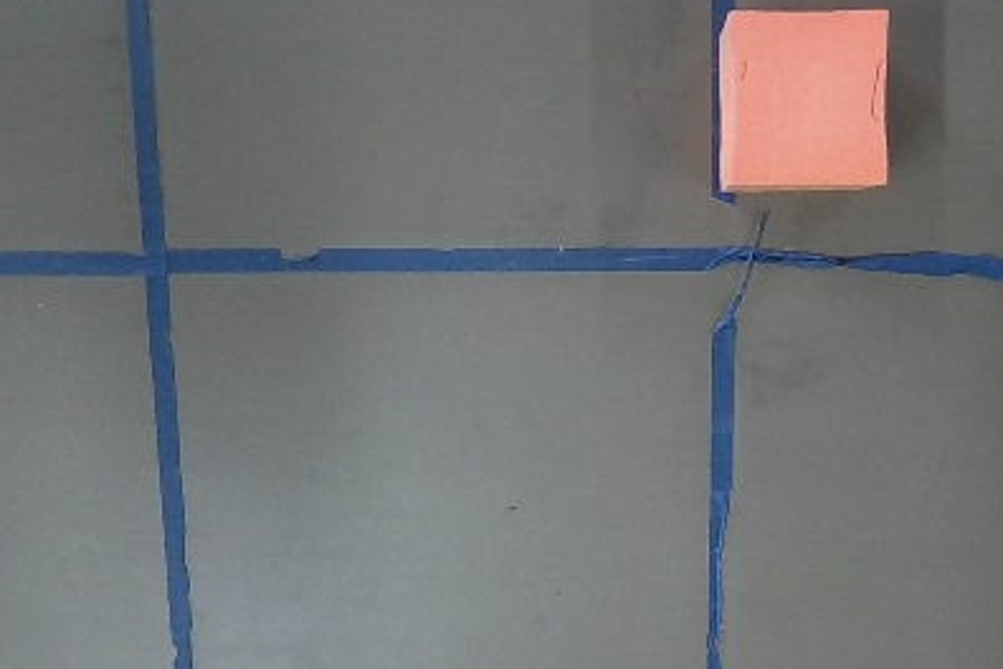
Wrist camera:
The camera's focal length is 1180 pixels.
Not the length, the width: how wide is the orange block?
[A] 32.4 centimeters
[B] 18.3 centimeters
[C] 5.9 centimeters
[D] 10.4 centimeters
-> C
